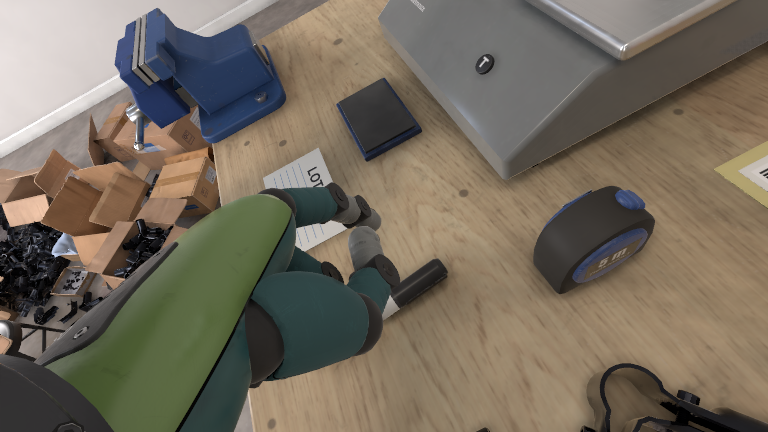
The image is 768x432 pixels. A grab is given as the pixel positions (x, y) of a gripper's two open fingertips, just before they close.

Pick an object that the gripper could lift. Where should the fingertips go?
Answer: [[559, 205], [625, 273]]

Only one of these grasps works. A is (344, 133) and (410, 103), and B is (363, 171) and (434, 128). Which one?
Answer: A

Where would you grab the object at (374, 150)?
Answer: [[343, 137], [410, 100]]

